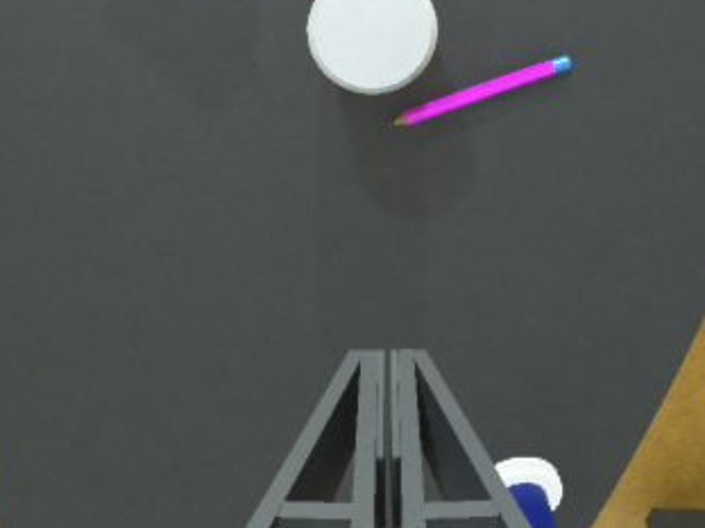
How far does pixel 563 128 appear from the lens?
1.538ft

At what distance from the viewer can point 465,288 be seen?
53.1cm

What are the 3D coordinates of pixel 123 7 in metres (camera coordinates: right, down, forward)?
(-0.177, -0.193, 0.439)

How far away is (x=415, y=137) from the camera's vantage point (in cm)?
47.7

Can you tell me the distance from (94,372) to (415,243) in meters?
0.335

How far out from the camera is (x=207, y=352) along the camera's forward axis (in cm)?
56.7

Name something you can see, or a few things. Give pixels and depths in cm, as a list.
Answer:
- can (372, 30): 34.0 cm
- pencil (483, 91): 45.0 cm

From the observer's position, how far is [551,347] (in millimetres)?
554

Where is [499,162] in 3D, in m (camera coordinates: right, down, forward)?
(0.115, -0.079, 0.483)

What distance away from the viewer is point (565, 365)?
563mm

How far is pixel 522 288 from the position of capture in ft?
1.737

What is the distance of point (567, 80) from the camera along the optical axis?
1.485 feet

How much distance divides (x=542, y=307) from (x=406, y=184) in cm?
16.4
